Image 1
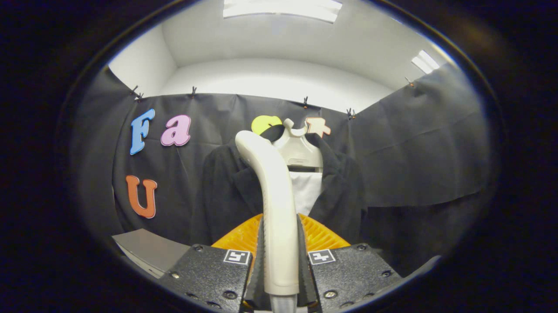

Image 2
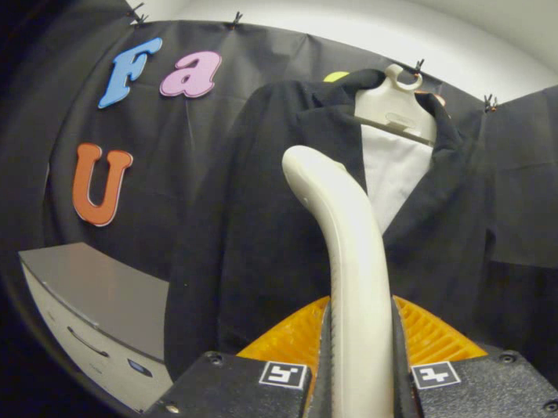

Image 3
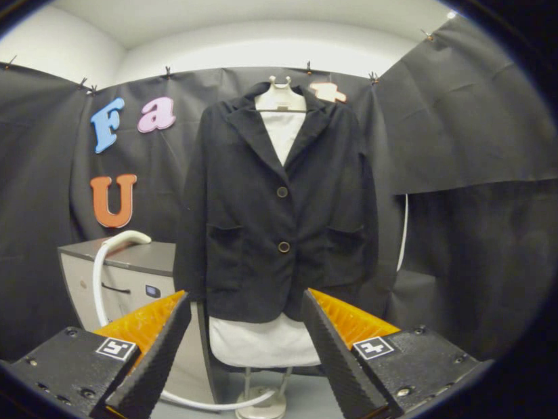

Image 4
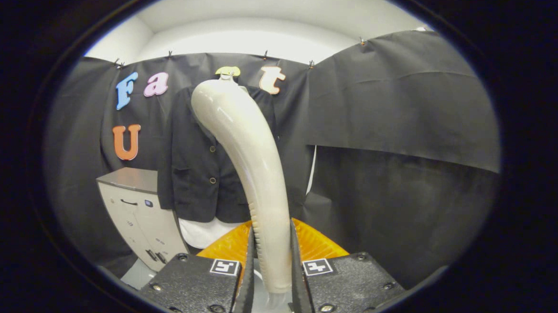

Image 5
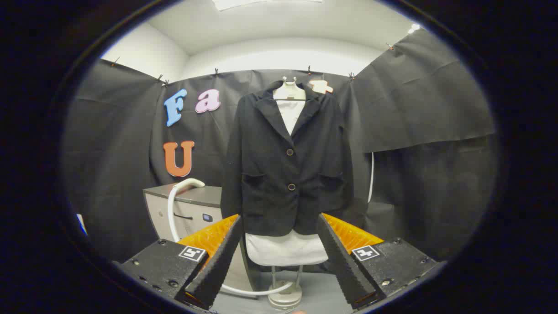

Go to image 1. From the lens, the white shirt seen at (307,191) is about twenty-six centimetres away.
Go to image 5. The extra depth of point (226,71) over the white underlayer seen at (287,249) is sixty-six centimetres.
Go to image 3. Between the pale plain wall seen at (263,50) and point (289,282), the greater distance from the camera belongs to the pale plain wall seen at (263,50).
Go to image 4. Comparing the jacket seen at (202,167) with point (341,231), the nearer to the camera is the jacket seen at (202,167).
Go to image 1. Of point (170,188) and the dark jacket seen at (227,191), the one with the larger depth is point (170,188).
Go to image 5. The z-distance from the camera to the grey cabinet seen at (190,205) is forty-seven centimetres.
